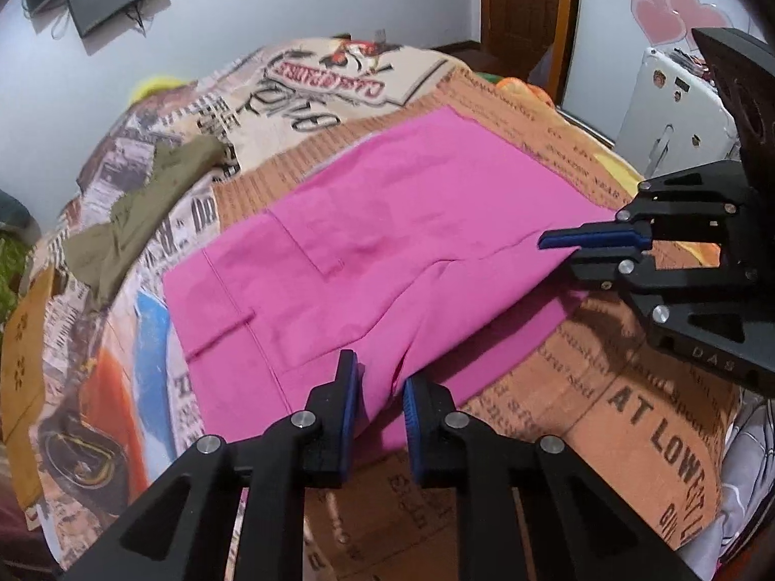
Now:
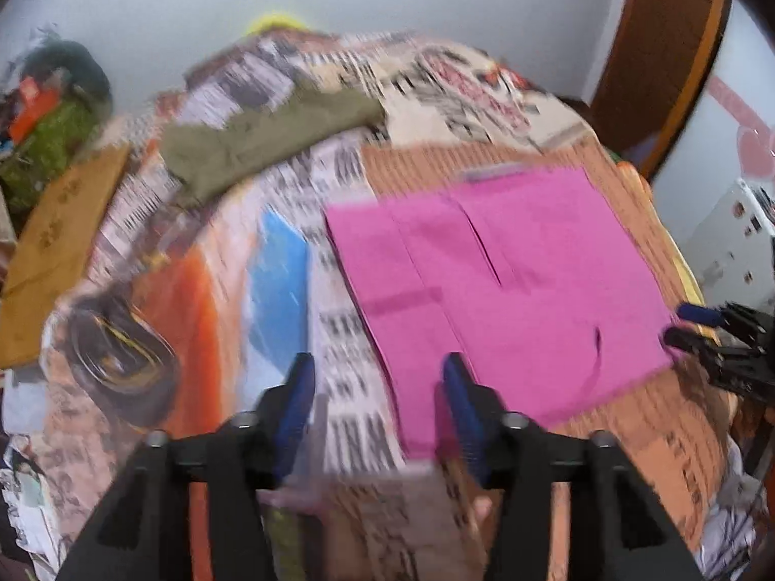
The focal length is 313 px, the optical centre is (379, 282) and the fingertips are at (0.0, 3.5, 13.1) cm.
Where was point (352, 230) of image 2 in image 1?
[178, 287]
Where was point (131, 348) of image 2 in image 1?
[90, 450]
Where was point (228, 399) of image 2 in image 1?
[147, 472]
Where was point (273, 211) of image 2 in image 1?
[143, 289]
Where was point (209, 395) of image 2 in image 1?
[140, 472]
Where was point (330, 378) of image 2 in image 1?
[185, 437]
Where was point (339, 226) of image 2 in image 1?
[170, 288]
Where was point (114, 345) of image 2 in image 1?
[78, 452]
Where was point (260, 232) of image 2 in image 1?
[137, 314]
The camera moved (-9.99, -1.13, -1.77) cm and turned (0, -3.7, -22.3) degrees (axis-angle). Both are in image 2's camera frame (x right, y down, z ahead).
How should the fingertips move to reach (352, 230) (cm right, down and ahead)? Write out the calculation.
Same point in image 1: (178, 287)
Lens distortion: too large to triangulate
Depth by eye ~ 20.7 cm
Right of the camera = (x - centre x) * depth / focal length = (352 - 379) * 20.7 / 313 = -1.8 cm
Down from the camera = (y - centre y) * depth / focal length = (230 - 282) * 20.7 / 313 = -3.4 cm
From the fingertips = (right, down, depth) - fingertips = (-1.8, -3.4, 20.7) - (0.0, 3.5, 13.1) = (-1.8, -6.9, 7.6) cm
Is that point where the fingertips would close? no
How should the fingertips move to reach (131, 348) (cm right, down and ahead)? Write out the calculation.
Same point in image 1: (90, 450)
Lens distortion: too large to triangulate
Depth by eye ~ 21.1 cm
Right of the camera ~ -22.5 cm
Down from the camera ~ 6.0 cm
From the fingertips = (right, down, depth) - fingertips = (-22.5, 6.0, 21.1) - (0.0, 3.5, 13.1) = (-22.5, 2.5, 8.0) cm
Is that point where the fingertips would close? no
